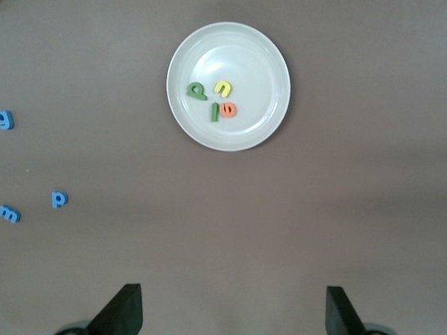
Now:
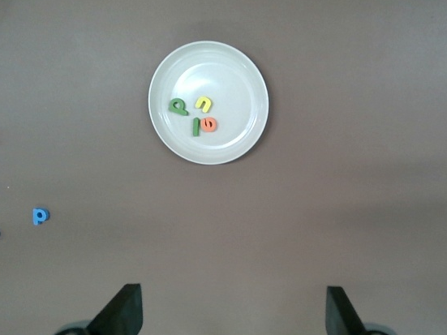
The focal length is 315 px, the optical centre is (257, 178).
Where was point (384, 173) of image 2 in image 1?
[406, 163]
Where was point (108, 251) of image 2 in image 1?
[125, 235]
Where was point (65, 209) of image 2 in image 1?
[83, 193]
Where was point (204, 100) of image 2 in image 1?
[224, 84]
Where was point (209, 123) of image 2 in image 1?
[228, 108]
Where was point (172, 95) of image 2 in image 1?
[190, 79]
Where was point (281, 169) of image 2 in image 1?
[301, 157]
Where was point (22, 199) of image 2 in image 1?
[41, 183]
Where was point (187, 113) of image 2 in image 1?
[206, 98]
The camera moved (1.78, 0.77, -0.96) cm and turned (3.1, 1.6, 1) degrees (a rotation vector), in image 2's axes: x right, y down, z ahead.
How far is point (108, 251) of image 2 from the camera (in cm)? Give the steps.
In image 1: (125, 235)
Lens distortion: small
Without the rotation = (125, 235) rotated by (-3.1, -1.6, -1) degrees = (114, 256)
Shift in x = 114 - 108 = 6 px, too small to triangulate
Estimated depth ≈ 61.3 cm
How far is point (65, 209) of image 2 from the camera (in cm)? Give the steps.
In image 1: (83, 193)
Lens distortion: small
Without the rotation = (83, 193) rotated by (-3.1, -1.6, -1) degrees = (71, 214)
Shift in x = 71 - 65 = 6 px, too small to triangulate
Estimated depth ≈ 59.4 cm
